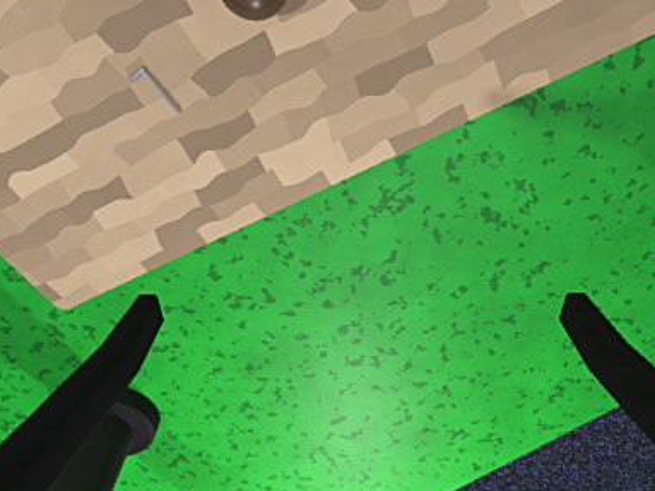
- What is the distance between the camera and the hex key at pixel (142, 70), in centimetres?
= 30.8
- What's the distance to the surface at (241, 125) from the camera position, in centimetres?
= 33.0
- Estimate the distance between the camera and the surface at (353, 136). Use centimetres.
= 33.2
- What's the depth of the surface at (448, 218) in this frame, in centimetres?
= 36.8
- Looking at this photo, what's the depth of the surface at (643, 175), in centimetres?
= 34.5
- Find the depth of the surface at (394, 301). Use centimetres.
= 41.5
